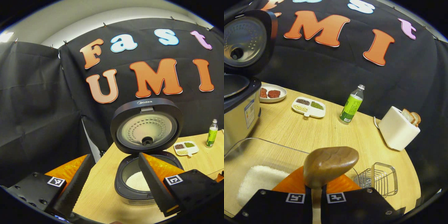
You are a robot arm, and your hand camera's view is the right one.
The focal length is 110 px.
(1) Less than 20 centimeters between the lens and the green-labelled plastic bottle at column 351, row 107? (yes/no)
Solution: No.
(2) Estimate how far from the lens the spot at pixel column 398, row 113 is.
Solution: 48.5 centimeters.
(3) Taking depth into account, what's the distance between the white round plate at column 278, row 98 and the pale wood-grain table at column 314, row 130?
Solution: 25.3 centimeters.
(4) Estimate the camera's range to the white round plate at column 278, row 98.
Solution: 45.7 centimeters.
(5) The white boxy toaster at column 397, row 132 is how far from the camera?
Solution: 43.2 centimeters.
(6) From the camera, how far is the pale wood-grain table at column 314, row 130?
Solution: 38.2 centimeters.
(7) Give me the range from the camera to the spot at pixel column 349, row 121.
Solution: 50.9 centimeters.
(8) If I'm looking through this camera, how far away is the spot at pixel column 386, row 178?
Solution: 27.5 centimeters.
